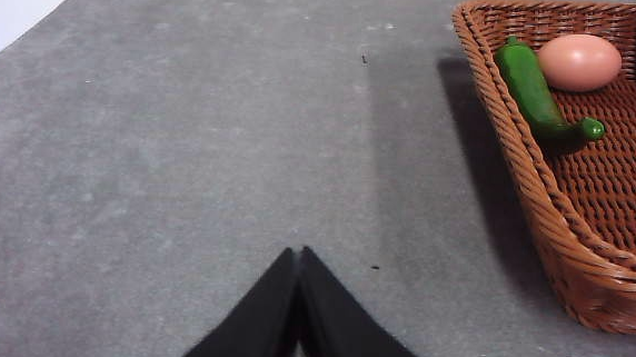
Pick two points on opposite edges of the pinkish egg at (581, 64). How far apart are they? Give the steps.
True span ≈ 4.3 cm
Opposite edges: (574, 35), (588, 91)
Apparent span = √((588 − 574)² + (91 − 35)²) = 58 px
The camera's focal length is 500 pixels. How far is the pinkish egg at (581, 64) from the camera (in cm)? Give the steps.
Distance from the camera = focal length × true span / apparent span = 500 × 4.3 / 58 = 37.1 cm
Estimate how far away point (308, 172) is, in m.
0.333
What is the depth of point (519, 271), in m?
0.265
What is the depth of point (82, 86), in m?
0.428
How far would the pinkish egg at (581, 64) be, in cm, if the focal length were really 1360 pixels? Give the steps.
Distance from the camera = focal length × true span / apparent span = 1360 × 4.3 / 58 = 100.8 cm
